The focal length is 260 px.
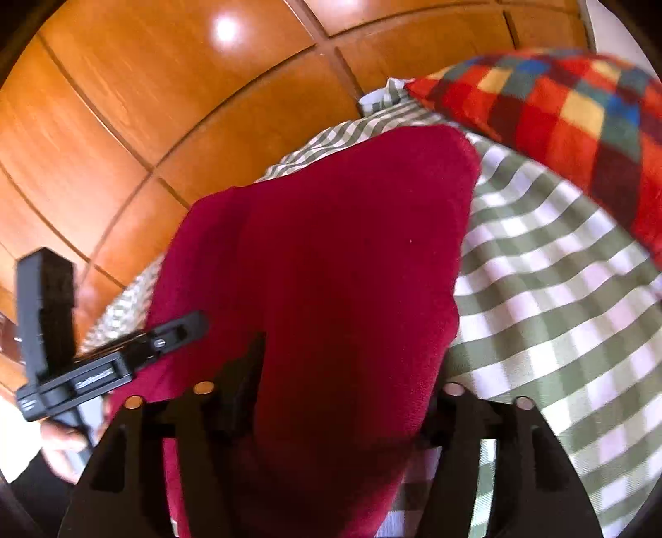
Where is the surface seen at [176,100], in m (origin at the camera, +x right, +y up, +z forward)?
(-0.277, 0.324, 0.321)

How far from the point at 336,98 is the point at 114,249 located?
67.4cm

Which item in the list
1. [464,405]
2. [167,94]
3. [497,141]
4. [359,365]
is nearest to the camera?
[464,405]

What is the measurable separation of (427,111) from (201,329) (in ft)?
1.142

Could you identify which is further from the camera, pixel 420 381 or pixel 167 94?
pixel 167 94

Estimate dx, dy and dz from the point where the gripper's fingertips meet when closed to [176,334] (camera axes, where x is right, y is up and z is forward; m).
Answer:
(-0.091, 0.003, 0.001)

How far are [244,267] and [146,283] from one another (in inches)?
19.16

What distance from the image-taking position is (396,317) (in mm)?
93

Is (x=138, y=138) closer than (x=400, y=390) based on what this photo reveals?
No

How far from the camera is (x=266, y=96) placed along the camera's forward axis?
0.365m

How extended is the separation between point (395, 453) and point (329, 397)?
3.2cm

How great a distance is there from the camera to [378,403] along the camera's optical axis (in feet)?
0.263

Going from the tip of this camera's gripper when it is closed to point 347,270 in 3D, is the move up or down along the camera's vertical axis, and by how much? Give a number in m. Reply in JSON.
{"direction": "up", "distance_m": 0.040}

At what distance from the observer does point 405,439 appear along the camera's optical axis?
2.80 inches

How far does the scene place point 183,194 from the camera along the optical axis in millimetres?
483

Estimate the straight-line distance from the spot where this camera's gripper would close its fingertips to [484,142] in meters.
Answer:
0.233

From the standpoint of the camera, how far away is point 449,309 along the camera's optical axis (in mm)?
93

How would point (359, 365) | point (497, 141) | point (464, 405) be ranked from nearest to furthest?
point (464, 405), point (359, 365), point (497, 141)

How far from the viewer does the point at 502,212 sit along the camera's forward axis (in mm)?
155

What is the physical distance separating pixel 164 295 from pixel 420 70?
53.8cm

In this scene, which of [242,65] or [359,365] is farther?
[242,65]

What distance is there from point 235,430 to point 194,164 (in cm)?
52.5

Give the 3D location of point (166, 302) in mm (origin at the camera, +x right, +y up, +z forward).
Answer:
(-122, -19, 165)

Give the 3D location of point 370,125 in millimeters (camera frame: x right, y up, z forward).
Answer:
(59, 219, 319)

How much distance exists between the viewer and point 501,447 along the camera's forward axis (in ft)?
0.176

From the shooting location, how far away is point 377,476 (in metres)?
0.069

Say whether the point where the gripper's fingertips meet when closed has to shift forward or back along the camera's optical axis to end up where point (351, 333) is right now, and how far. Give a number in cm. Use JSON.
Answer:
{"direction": "back", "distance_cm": 3.3}
